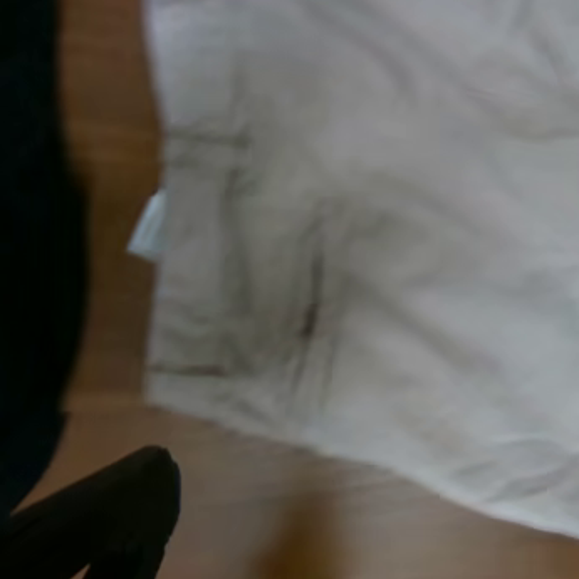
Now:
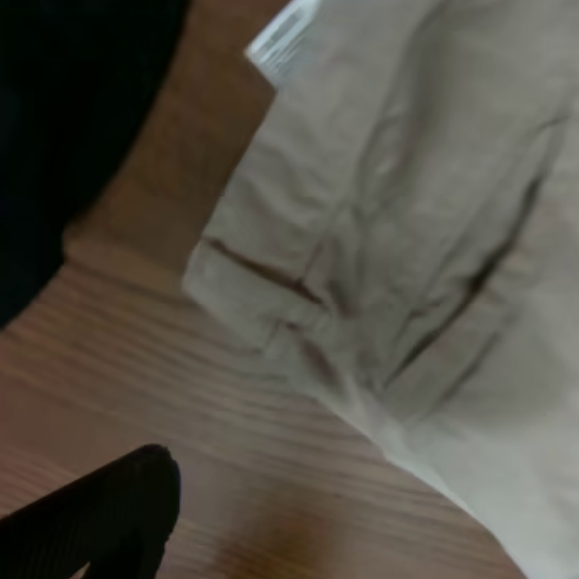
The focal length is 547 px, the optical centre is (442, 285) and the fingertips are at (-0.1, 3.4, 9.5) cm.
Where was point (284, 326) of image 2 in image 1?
[218, 398]
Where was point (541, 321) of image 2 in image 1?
[355, 334]
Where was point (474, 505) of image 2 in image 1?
[371, 455]
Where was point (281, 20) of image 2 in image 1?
[144, 223]
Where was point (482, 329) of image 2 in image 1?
[322, 354]
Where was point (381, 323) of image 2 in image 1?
[271, 373]
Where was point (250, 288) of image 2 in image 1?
[189, 384]
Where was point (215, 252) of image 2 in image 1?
[158, 373]
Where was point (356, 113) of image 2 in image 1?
[206, 260]
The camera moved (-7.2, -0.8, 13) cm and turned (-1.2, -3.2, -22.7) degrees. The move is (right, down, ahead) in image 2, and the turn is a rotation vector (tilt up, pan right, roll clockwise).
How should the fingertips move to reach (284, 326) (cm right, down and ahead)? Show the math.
Same point in image 1: (218, 398)
Lens distortion: small
Without the rotation = (218, 398) rotated by (1.2, 3.2, 22.7) degrees = (230, 297)
Parallax in x = 230 − 284 = -54 px
Pixels from centre = 230 − 442 = -212 px
Depth = (focal length × move right − pixels from centre × move ahead) ÷ parallax = (547 × (-7.2) − (-212) × 13) ÷ (-54) = (-3938.4 − (-2756)) ÷ (-54) = -1182.4 ÷ (-54) = 21.9 cm
Right of the camera = (x − centre x) × depth ÷ focal length = (284 − 442) × 21.9 ÷ 547 = -6.3 cm
Down from the camera = (y − centre y) × depth ÷ focal length = (326 − 285) × 21.9 ÷ 547 = 1.6 cm
From the fingertips = (right, down, depth) − fingertips = (-6.3, 1.6, 21.9) − (-0.1, 3.4, 9.5) = (-6.2, -1.8, 12.4) cm
Between the fingers? no
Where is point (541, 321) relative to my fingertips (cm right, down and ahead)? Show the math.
Same point in image 1: (355, 334)
Lens distortion: small
Without the rotation = (355, 334) rotated by (1.2, 3.2, 22.7) degrees = (376, 291)
Parallax in x = 376 − 541 = -165 px
Pixels from centre = 376 − 442 = -66 px
Depth = (focal length × move right − pixels from centre × move ahead) ÷ parallax = (547 × (-7.2) − (-66) × 13) ÷ (-165) = (-3938.4 − (-858)) ÷ (-165) = -3080.4 ÷ (-165) = 18.7 cm
Right of the camera = (x − centre x) × depth ÷ focal length = (541 − 442) × 18.7 ÷ 547 = 3.4 cm
Down from the camera = (y − centre y) × depth ÷ focal length = (321 − 285) × 18.7 ÷ 547 = 1.2 cm
From the fingertips = (right, down, depth) − fingertips = (3.4, 1.2, 18.7) − (-0.1, 3.4, 9.5) = (3.5, -2.2, 9.2) cm
Between the fingers? no
